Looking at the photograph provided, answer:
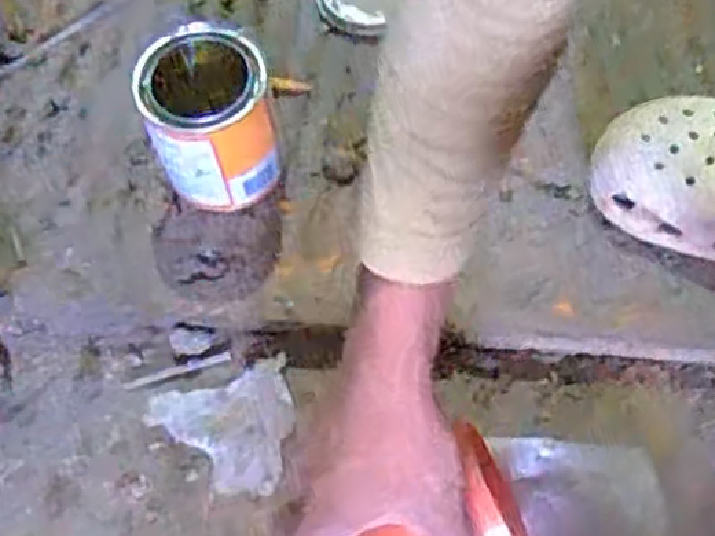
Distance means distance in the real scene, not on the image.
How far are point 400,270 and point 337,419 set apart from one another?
4.27 inches

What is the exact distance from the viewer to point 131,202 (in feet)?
2.19

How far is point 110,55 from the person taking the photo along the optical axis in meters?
0.70

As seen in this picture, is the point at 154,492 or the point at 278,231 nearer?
the point at 154,492

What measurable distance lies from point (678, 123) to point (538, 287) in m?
0.14

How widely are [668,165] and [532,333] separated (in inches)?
5.65

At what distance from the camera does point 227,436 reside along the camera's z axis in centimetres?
60.2

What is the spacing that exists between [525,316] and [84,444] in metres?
0.29

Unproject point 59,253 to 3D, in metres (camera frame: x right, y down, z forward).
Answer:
(-0.196, -0.010, 0.635)

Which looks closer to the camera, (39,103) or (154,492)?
(154,492)

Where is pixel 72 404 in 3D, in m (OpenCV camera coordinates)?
(-0.178, 0.085, 0.603)

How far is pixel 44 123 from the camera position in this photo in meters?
0.67

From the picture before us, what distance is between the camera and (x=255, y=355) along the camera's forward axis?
62.2cm

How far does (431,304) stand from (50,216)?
0.26 m

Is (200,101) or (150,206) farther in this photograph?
(150,206)

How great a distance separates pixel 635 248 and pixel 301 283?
22.6cm

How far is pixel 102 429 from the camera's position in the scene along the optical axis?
60.0 cm

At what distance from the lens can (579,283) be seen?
2.064 feet

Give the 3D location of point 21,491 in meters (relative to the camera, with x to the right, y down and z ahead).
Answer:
(-0.200, 0.133, 0.579)

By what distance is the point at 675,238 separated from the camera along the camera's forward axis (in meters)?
0.62

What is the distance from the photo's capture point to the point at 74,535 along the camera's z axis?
57.7cm
